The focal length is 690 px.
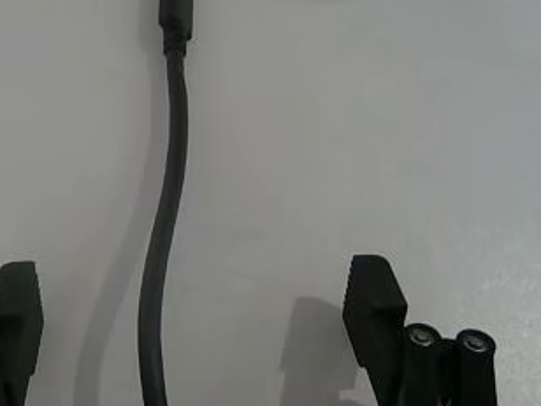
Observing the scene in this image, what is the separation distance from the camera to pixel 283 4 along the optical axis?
0.199 metres

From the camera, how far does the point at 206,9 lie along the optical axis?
19.1cm

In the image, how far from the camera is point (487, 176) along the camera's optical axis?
18.2 centimetres

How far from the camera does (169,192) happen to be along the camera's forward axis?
0.499ft

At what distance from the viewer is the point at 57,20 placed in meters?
0.177

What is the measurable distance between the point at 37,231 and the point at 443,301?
90 mm

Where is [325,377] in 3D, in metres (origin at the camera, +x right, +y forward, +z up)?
(0.011, 0.142, -0.035)

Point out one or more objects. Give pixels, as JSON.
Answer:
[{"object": "cable", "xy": [162, 253]}]

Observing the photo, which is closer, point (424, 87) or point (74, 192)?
point (74, 192)

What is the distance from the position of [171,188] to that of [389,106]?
0.218 feet

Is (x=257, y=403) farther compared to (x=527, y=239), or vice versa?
(x=527, y=239)

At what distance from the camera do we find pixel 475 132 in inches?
7.47

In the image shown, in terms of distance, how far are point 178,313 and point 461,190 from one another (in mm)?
79

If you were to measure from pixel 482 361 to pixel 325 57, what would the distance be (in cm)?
9.3

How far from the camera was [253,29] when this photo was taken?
191 mm

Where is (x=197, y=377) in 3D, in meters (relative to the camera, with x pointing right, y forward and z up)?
(-0.014, 0.133, -0.034)

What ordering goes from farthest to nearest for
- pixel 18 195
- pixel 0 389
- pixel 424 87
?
1. pixel 424 87
2. pixel 18 195
3. pixel 0 389

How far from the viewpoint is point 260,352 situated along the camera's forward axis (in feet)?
0.459
